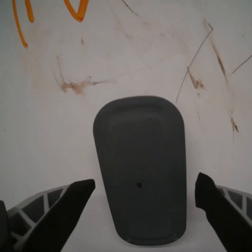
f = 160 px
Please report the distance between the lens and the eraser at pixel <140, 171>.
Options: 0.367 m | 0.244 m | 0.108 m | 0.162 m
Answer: 0.108 m
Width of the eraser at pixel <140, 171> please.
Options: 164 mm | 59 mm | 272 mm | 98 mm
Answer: 59 mm
